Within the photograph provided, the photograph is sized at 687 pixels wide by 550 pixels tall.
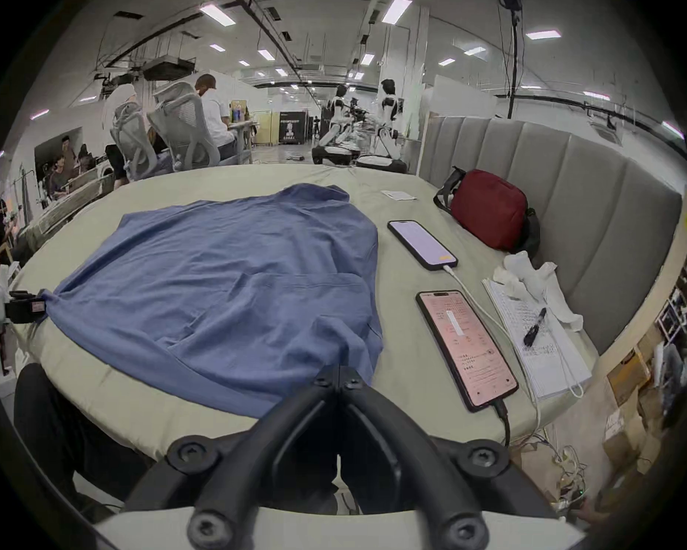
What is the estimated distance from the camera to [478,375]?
0.169 meters

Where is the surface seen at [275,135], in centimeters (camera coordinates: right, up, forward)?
(-216.1, 444.2, 552.3)

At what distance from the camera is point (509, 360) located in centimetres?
18.6

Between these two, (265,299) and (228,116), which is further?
(228,116)

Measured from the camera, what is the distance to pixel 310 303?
9.01 inches

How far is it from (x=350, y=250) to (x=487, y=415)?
0.884 ft

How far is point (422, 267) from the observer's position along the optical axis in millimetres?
325

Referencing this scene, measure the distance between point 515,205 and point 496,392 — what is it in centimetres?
40.4

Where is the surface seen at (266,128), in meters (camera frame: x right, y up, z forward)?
(-2.449, 4.654, 5.380)

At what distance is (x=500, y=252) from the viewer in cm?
40.3

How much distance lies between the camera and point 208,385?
136mm

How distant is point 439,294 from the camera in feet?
0.870

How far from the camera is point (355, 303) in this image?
23.1cm

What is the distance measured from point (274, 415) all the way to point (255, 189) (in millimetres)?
640

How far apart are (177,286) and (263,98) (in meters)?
7.550

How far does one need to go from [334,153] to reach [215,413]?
12.461ft

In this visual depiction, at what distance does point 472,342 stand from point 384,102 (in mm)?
3019

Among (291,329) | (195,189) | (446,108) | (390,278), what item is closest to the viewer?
(291,329)

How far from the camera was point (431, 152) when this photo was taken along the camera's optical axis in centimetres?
83.6

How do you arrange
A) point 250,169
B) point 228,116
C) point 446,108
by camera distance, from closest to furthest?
point 250,169 < point 228,116 < point 446,108

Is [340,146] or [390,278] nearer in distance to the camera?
[390,278]

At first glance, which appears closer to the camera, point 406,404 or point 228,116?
point 406,404

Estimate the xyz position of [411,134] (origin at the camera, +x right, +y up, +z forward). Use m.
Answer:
(1.093, 2.269, 2.803)
